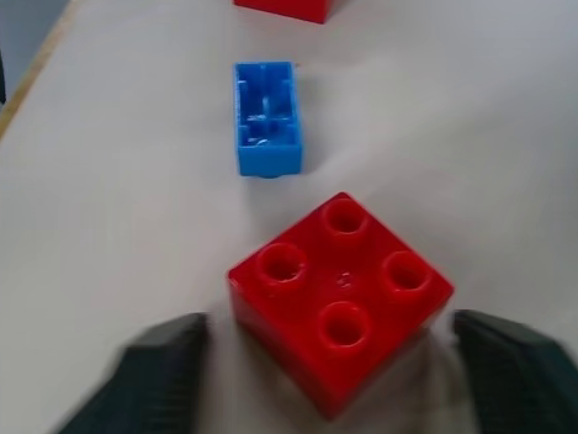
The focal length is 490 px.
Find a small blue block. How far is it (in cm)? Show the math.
Location: (269, 139)
Opposite edges: (267, 62), (269, 176)
Size in the image = sqrt((269 - 267)**2 + (176 - 62)**2) = 114 px
True size ~ 3.0 cm
Distance from the camera = focal length * true size / size in the image = 490 * 3.0 / 114 = 12.9 cm
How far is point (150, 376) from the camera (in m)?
0.076
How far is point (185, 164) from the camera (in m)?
0.125
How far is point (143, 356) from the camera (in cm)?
8.2
